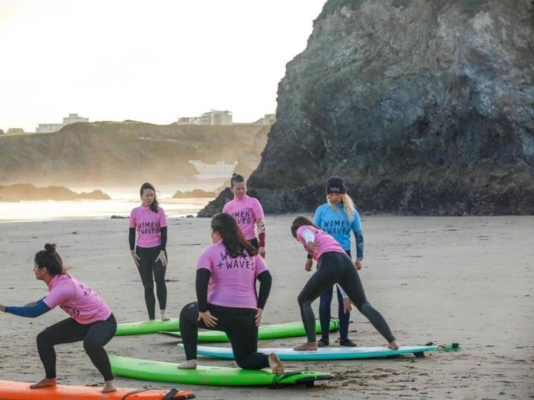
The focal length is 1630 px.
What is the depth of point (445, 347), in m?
14.156
